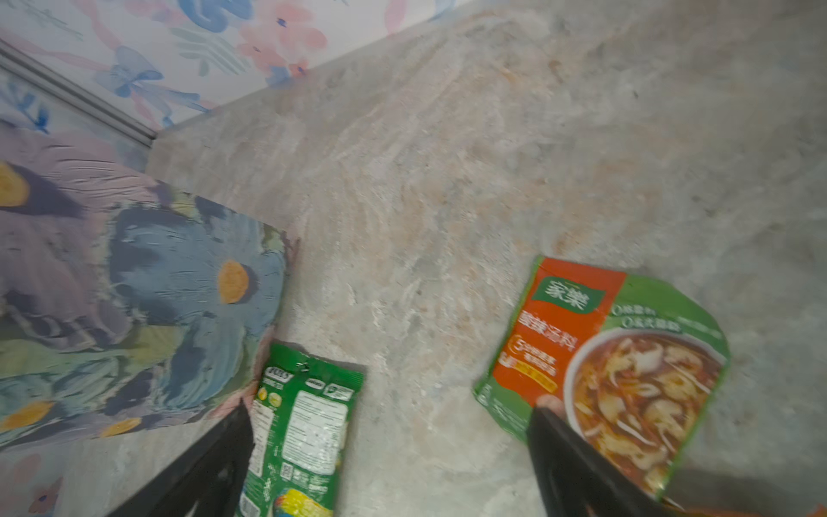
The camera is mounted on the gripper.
<question>A speaker who always confuses left and right asks for 'the right one' of the orange-green packet at pixel 613,366 and the green packet at pixel 304,425 in this picture. Which do they actually want, the orange-green packet at pixel 613,366 or the green packet at pixel 304,425?</question>
<answer>the green packet</answer>
<question>Which has fewer pixel columns between it and the image's left edge: the green packet at pixel 304,425 or the orange-green packet at pixel 613,366?</question>
<answer>the green packet</answer>
